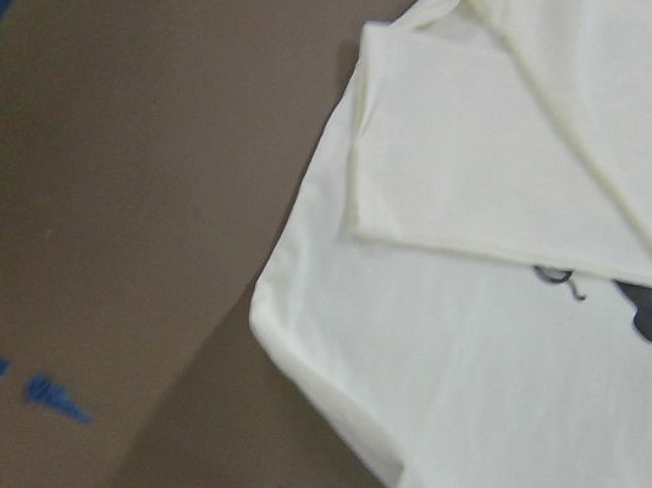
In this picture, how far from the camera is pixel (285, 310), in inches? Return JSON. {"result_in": 11.4}
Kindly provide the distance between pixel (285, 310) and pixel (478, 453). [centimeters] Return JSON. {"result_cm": 13.5}
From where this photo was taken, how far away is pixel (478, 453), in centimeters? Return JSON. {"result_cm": 31.0}
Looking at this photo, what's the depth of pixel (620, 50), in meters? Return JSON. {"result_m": 0.358}
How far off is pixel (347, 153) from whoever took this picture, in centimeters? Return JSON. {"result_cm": 31.1}
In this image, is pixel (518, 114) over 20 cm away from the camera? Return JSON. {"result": true}
